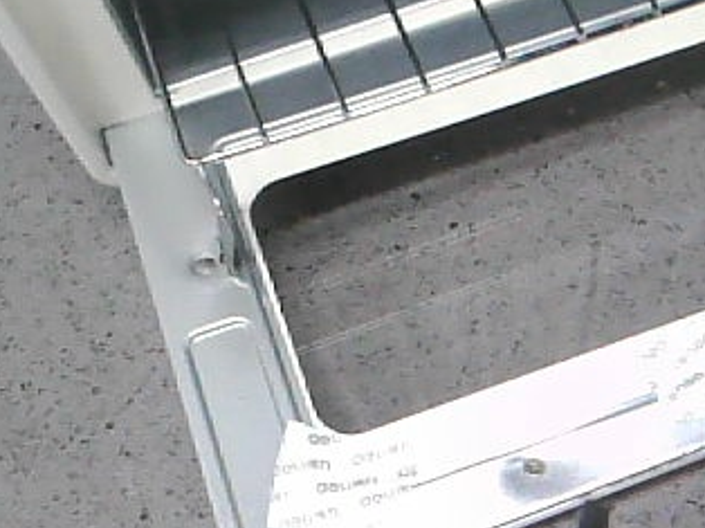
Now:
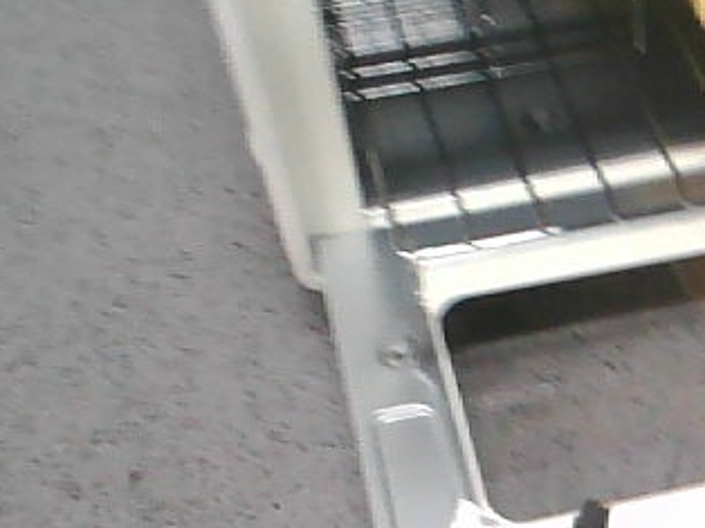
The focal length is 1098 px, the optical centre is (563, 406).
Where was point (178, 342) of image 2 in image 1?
out of view
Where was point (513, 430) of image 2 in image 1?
[352, 313]
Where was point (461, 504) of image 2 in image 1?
[288, 425]
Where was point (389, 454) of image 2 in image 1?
[206, 378]
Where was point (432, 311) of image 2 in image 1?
[238, 204]
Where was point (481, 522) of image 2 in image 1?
[312, 441]
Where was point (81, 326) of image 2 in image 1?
out of view
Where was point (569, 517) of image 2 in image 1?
[402, 421]
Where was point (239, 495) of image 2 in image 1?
[70, 419]
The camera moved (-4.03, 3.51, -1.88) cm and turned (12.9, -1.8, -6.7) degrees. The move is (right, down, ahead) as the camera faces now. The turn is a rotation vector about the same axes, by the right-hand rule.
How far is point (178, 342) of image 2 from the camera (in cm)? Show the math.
Match in image 1: out of view, so can't triangulate
Estimated depth ≈ 40.0 cm
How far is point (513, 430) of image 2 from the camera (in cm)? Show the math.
Match in image 1: (352, 313)
Lens distortion: small
Corrected for the turn = (352, 313) rotated by (-12.9, 1.8, 6.7) degrees = (385, 539)
Shift in x = 385 - 513 = -128 px
Pixels from centre = 385 - 563 = -178 px
Depth = (focal length · move right - pixels from centre · move ahead) / shift = (1098 · (-4.03) - (-178) · (-1.88)) / (-128) = (-4424.94 - 334.64) / (-128) = -4759.58 / (-128) = 37.2 cm
